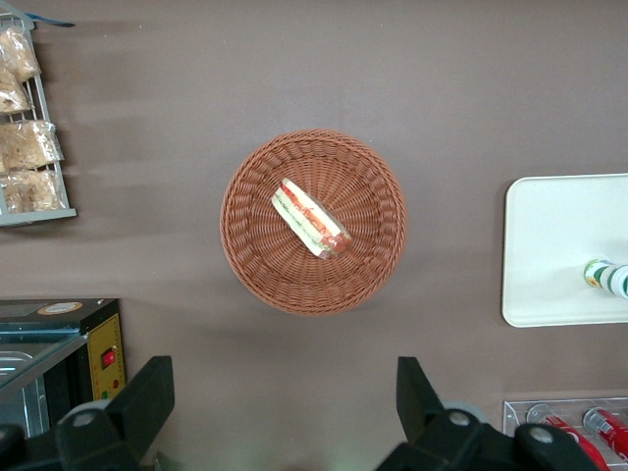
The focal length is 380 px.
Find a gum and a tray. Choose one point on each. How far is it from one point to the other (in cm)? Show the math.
Gum: at (608, 279), depth ≈ 59.7 cm
Tray: at (559, 245), depth ≈ 64.5 cm
Difference in the image plane ≈ 7.0 cm
Depth difference = 64.5 - 59.7 = 4.8 cm
Straight-line distance = √(difference in the image plane² + depth difference²) = √(7.0² + 4.8²) = 8.5 cm
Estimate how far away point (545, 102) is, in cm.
60.9
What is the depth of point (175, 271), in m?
0.639
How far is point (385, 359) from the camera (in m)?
0.670
